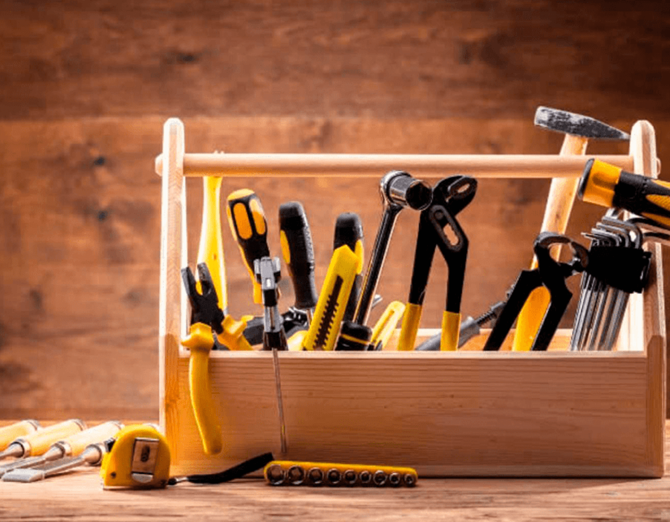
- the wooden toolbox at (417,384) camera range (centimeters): 110
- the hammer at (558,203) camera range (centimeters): 126
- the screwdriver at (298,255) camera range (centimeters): 120
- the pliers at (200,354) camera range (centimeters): 110
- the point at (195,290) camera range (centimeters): 110
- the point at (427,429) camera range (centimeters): 111
